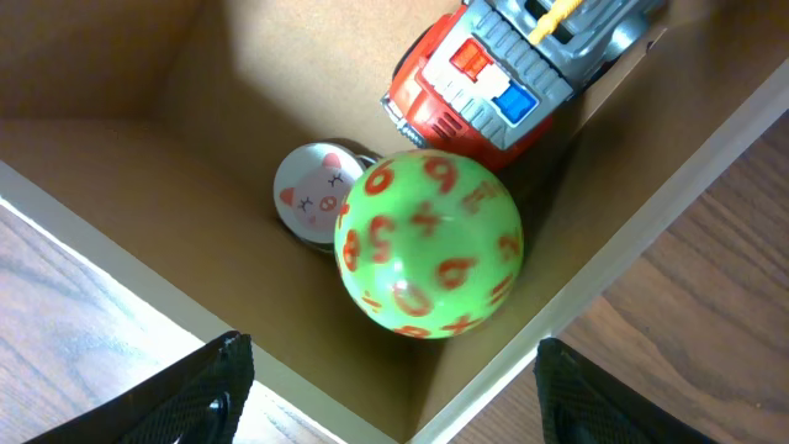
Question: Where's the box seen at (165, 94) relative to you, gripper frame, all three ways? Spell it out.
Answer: Left five inches / up two inches / forward five inches.

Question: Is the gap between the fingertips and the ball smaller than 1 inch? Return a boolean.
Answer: False

